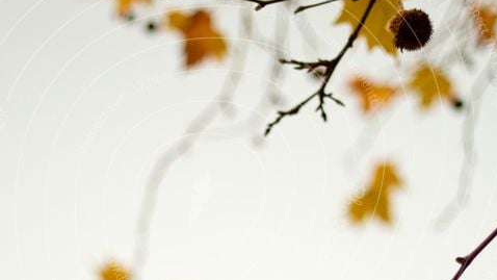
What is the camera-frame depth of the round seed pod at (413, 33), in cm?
77.1
